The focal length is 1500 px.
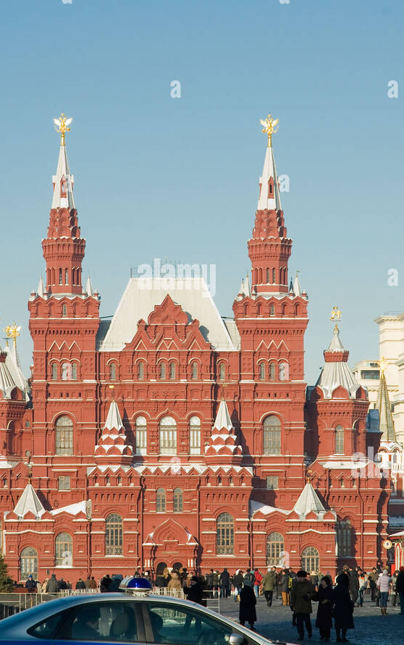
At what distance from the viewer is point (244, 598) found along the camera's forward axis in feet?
112

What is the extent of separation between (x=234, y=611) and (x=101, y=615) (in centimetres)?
3516

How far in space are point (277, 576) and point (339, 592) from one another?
88.7 feet

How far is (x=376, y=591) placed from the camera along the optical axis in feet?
184

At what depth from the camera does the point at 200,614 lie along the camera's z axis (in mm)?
16102

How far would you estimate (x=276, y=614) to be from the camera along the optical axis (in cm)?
4692

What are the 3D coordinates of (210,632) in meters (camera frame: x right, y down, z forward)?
(0.09, 3.31, 16.00)

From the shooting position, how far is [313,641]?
32564mm

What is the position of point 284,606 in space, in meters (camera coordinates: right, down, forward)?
(2.91, 10.06, 53.13)

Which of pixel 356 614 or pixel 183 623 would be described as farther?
pixel 356 614

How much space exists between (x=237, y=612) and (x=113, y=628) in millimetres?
33502

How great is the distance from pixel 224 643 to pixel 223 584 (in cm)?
5619

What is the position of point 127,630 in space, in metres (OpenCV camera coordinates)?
(-0.80, 3.29, 15.96)

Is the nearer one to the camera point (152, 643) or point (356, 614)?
point (152, 643)

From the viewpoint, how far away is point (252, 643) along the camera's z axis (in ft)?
52.4

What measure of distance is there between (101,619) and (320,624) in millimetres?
16763

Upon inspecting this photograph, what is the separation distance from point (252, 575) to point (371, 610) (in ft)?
36.9

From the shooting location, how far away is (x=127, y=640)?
625 inches

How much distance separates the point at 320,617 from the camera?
3216cm

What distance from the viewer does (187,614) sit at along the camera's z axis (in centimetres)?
1615
